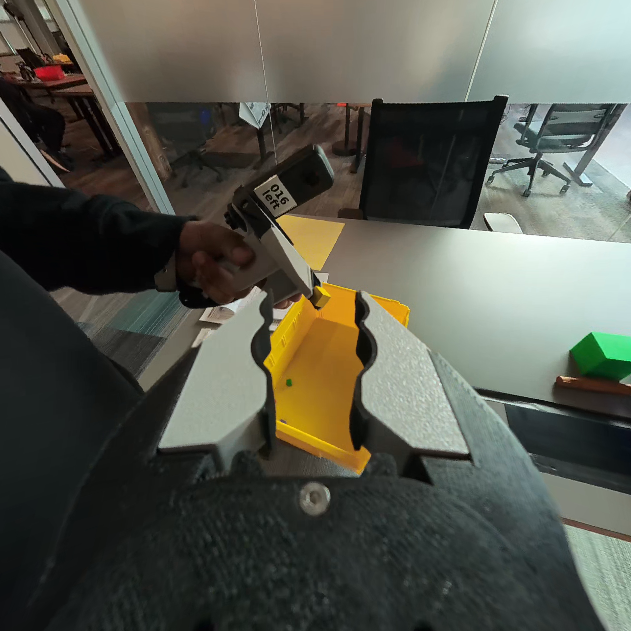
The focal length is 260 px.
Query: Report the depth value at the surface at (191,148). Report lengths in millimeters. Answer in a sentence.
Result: The z-distance from the camera to the surface at (191,148) is 3097 mm.
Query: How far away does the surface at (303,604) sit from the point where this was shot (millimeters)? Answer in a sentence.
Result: In this image, the depth of the surface at (303,604) is roughly 38 mm.
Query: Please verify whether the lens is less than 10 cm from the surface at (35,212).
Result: no
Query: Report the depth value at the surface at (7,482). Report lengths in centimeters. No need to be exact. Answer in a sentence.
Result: Measured from the camera, the surface at (7,482) is 18 cm away.
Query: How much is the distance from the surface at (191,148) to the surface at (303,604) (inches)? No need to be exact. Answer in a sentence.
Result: The distance from the surface at (191,148) to the surface at (303,604) is 155 in.
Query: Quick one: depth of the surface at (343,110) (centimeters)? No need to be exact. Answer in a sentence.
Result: Along the camera's viewing axis, the surface at (343,110) is 496 cm out.
